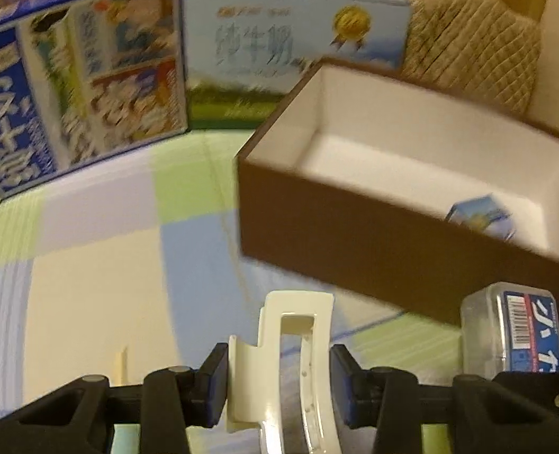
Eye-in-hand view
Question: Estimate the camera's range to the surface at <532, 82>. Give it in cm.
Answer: 74.2 cm

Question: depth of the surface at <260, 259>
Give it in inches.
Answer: 14.5 in

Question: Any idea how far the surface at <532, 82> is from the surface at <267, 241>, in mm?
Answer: 803 mm

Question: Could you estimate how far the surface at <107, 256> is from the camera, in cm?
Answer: 37.1 cm

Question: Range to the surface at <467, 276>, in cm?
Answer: 28.3 cm

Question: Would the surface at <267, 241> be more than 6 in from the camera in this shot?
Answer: yes

